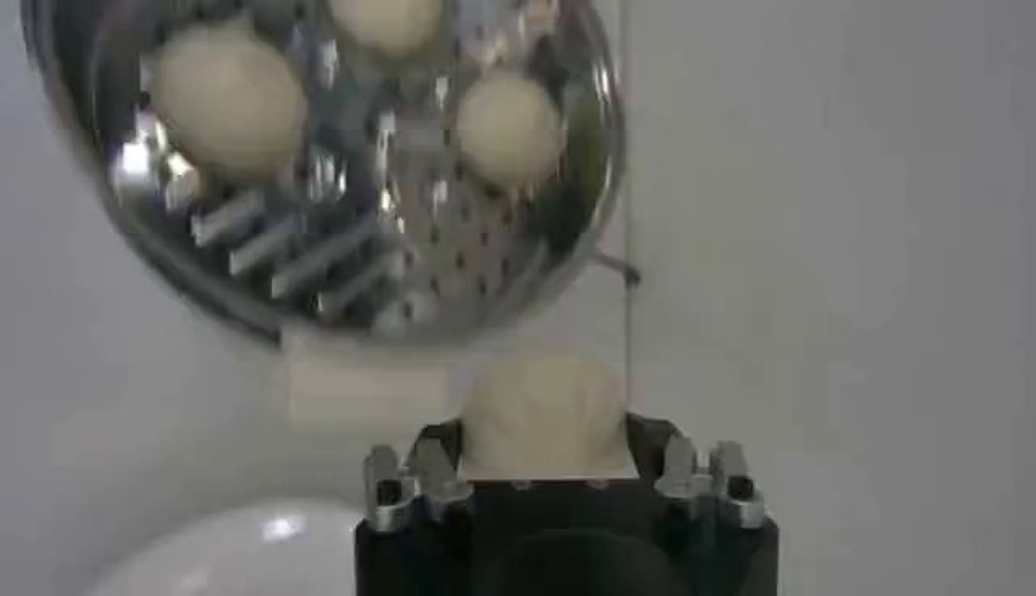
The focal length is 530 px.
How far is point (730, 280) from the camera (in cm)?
64.3
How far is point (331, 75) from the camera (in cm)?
33.0
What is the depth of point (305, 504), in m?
0.39
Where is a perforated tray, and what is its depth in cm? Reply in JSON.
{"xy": [389, 243], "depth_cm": 33.0}
